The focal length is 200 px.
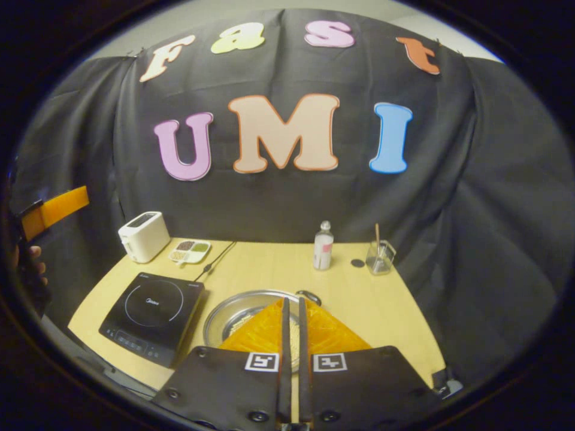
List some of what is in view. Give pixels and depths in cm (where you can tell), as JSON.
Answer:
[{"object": "shallow metal pot", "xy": [233, 312], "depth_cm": 43.6}, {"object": "small dish", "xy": [189, 251], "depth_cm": 72.2}, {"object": "bottle", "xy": [322, 245], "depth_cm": 61.3}, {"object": "wooden table", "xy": [365, 304], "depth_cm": 48.4}, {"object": "stick", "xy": [377, 234], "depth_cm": 65.4}, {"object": "small dark handle", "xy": [308, 294]}]

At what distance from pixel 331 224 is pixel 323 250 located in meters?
0.196

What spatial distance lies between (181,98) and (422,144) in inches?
38.41

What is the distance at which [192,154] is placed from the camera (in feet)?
2.145

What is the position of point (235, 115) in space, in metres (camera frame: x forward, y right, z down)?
(0.586, -0.187, -0.402)

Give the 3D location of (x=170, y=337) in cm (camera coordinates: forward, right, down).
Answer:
(30.6, -28.4, 32.5)

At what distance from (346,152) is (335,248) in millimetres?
442

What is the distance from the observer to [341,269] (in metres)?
0.657

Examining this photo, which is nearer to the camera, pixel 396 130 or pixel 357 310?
pixel 357 310

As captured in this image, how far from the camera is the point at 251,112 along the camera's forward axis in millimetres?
579

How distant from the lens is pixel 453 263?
0.632 meters

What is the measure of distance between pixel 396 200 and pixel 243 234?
66.8 cm

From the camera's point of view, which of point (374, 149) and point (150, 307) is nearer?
point (150, 307)

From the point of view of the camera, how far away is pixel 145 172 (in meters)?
0.659

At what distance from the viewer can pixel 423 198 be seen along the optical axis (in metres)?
0.687

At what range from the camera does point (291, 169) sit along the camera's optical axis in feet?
2.221

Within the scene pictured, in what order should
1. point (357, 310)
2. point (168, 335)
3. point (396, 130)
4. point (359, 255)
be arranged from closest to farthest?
point (168, 335) < point (357, 310) < point (396, 130) < point (359, 255)

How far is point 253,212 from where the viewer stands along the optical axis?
0.771 metres
